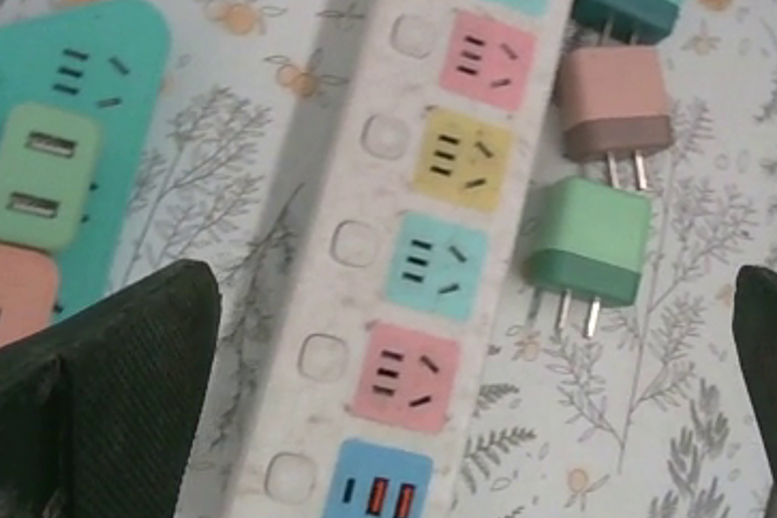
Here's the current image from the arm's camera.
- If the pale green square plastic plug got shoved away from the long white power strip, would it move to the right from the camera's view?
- No.
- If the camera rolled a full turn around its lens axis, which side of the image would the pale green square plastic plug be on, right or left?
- Left.
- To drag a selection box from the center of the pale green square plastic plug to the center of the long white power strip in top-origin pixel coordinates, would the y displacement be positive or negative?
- Positive.
